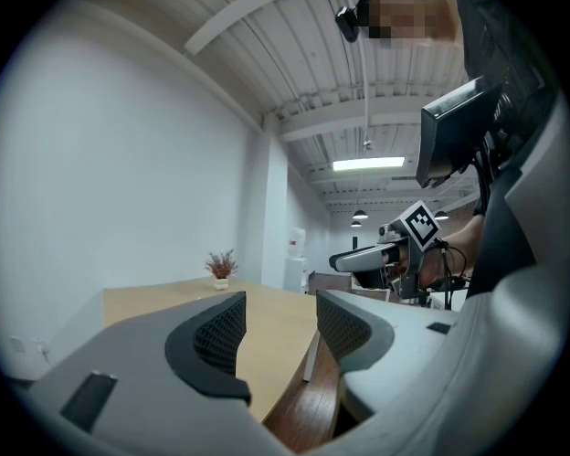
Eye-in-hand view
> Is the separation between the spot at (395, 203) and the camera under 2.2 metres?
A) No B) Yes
A
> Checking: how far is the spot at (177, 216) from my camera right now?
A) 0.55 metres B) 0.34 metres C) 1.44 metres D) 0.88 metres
D
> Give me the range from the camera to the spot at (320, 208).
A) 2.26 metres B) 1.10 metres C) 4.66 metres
C
